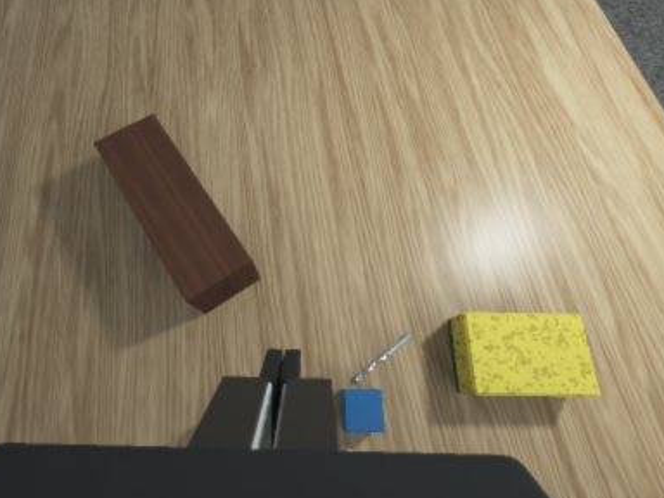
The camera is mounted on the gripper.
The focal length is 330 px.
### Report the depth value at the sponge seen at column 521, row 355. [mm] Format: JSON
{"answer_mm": 250}

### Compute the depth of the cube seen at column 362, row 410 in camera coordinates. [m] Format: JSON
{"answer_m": 0.231}

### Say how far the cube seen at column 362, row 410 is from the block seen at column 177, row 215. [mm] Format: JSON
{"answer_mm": 198}

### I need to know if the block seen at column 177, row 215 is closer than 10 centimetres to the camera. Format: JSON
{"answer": false}

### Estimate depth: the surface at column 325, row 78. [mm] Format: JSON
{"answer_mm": 376}

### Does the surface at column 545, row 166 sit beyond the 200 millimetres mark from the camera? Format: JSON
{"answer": true}

